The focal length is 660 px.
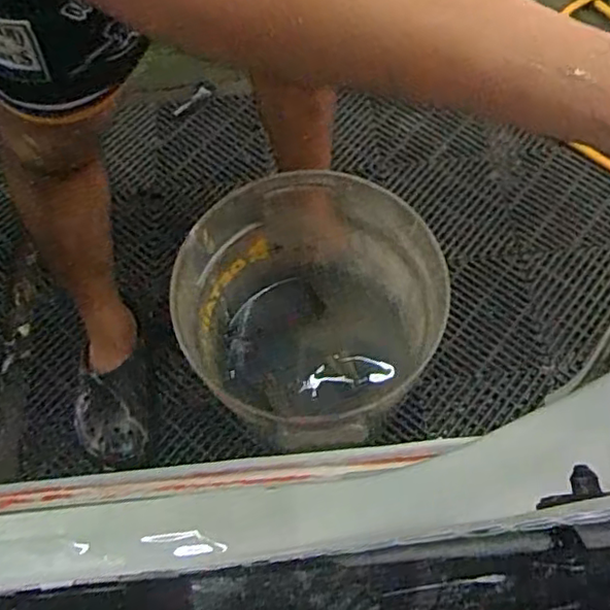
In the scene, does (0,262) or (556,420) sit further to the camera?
(0,262)

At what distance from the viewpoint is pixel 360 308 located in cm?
99.0

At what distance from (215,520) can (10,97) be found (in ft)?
1.363

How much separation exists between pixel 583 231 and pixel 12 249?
0.952 m

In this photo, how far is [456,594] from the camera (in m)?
0.354

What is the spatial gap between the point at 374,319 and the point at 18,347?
1.790 feet

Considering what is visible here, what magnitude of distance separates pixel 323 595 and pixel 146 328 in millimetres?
606

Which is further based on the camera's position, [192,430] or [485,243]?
[485,243]

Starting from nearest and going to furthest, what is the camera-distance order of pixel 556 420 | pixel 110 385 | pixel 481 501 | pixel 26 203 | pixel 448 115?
pixel 556 420, pixel 481 501, pixel 26 203, pixel 110 385, pixel 448 115

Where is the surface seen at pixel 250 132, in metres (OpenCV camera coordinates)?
(-0.099, -0.316, 1.199)

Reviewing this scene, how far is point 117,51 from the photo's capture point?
536 mm

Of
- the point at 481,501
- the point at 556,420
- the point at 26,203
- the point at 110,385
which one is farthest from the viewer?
the point at 110,385

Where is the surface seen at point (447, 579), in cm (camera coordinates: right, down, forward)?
(7.8, 15.1, 36.2)

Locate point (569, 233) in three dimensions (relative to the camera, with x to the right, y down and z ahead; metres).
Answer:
(0.438, -0.119, 1.087)

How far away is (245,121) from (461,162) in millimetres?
397

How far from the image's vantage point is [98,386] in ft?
3.021

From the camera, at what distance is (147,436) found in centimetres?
91.5

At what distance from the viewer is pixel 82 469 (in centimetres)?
89.0

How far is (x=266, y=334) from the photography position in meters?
0.946

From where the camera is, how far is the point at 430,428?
93.8 cm

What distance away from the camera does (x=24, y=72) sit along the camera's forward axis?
0.535m

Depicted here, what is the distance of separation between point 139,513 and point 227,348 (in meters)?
0.337

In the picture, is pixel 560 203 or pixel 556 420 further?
pixel 560 203
